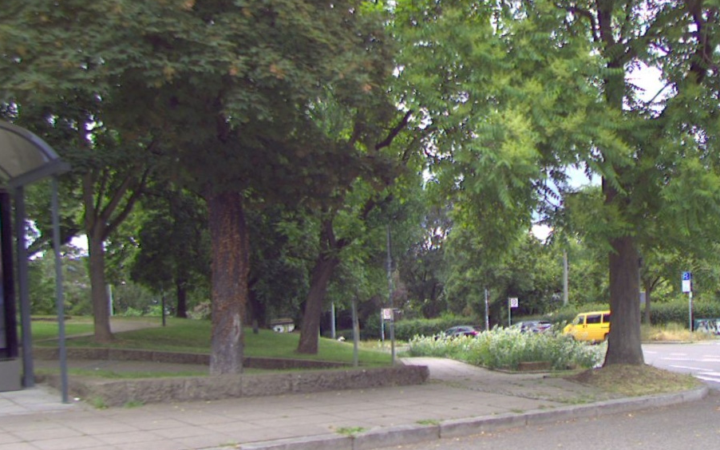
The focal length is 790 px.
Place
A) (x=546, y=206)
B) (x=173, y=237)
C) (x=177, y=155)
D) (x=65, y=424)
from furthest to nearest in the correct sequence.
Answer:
1. (x=173, y=237)
2. (x=546, y=206)
3. (x=177, y=155)
4. (x=65, y=424)

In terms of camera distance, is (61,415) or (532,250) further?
(532,250)

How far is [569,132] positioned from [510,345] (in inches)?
504

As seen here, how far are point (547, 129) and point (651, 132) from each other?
332 centimetres

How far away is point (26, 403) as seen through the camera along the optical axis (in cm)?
853

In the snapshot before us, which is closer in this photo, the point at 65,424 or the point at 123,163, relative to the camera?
the point at 65,424

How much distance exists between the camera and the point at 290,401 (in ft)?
29.3

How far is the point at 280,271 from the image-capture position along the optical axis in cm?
2342

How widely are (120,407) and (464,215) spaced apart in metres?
17.5

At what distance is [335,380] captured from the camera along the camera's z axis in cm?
1040

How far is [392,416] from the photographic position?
806 cm

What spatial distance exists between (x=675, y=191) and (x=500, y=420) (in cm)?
366

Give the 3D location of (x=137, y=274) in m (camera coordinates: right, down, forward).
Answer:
(-6.74, 1.46, 24.44)

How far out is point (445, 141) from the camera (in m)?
9.80

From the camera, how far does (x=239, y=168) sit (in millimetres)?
10423

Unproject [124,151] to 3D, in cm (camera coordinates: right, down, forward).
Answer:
(-535, -157, 1859)

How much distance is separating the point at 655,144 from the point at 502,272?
47592 millimetres

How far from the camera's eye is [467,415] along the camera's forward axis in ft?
26.8

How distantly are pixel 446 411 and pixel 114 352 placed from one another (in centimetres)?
1230

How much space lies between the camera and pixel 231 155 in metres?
10.2

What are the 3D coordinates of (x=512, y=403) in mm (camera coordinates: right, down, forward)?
(1804, 2018, 9134)

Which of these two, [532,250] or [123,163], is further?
[532,250]

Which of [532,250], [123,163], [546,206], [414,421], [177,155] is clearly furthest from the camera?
[532,250]
